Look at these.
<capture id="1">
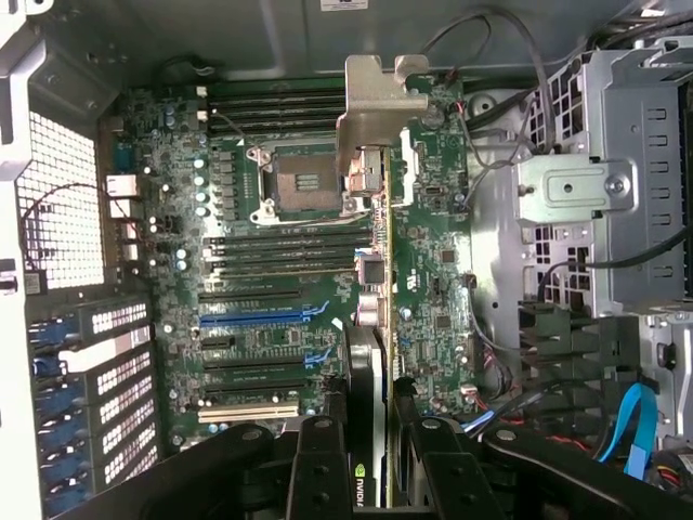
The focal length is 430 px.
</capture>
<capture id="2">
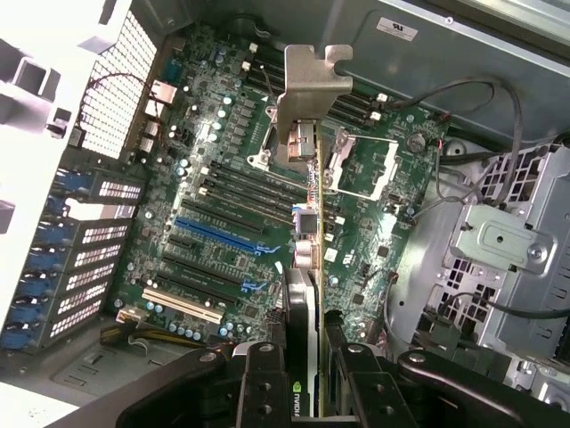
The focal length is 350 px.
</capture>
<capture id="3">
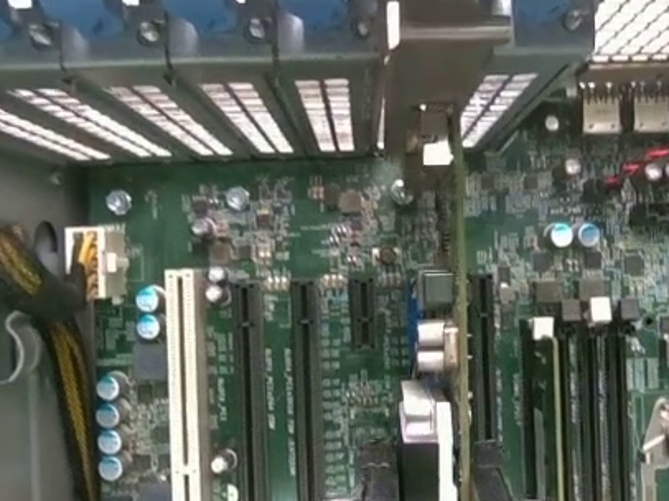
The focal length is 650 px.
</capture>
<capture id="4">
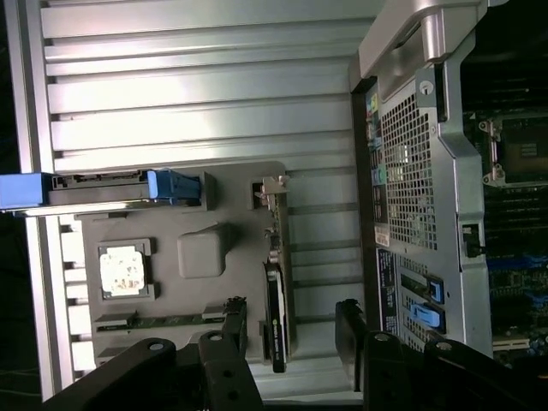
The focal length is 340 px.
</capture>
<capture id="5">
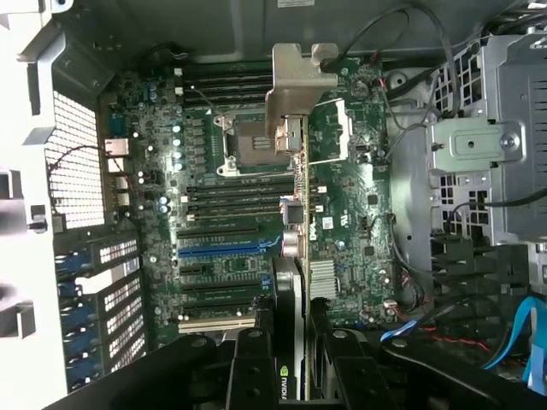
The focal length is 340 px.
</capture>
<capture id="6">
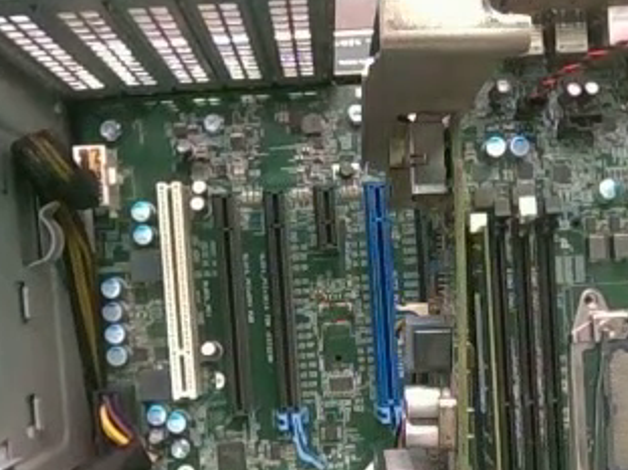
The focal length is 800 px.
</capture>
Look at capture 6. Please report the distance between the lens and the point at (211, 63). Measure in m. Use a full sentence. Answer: The camera is separated from the point at (211, 63) by 0.301 m.
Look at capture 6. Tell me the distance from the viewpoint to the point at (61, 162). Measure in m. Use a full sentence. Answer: As far as I can tell, the point at (61, 162) is 0.268 m from the camera.
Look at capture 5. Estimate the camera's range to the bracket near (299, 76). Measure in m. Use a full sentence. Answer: The bracket near (299, 76) sits 0.125 m from the camera.
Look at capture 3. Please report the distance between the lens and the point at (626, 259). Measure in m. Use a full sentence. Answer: Seen from the camera, the point at (626, 259) lies at a depth of 0.225 m.
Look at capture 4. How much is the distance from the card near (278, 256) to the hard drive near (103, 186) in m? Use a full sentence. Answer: The distance separating the card near (278, 256) and the hard drive near (103, 186) is roughly 0.145 m.
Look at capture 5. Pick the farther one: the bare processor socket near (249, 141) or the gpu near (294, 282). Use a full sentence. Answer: Seen from the camera, of the bare processor socket near (249, 141) and the gpu near (294, 282) the further one is the bare processor socket.
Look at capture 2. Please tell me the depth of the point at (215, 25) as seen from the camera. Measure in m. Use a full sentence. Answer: The point at (215, 25) sits 0.367 m from the camera.
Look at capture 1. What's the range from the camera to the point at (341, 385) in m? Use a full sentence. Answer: The point at (341, 385) has a depth from the camera of 0.143 m.
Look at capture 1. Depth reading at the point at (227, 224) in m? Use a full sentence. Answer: The point at (227, 224) is at a depth of 0.373 m.
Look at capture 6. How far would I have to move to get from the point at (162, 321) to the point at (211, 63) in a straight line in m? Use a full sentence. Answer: Going straight from the point at (162, 321) to the point at (211, 63) covers 0.104 m.
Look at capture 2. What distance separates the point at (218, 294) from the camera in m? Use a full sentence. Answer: In camera coordinates, the point at (218, 294) has a depth of 0.374 m.
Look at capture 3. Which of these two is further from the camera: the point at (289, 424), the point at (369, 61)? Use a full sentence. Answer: Out of the point at (289, 424) and the point at (369, 61), the one further from the camera is the point at (289, 424).
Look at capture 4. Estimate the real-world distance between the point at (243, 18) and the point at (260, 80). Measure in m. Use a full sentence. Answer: The direct distance between the point at (243, 18) and the point at (260, 80) works out to 0.069 m.
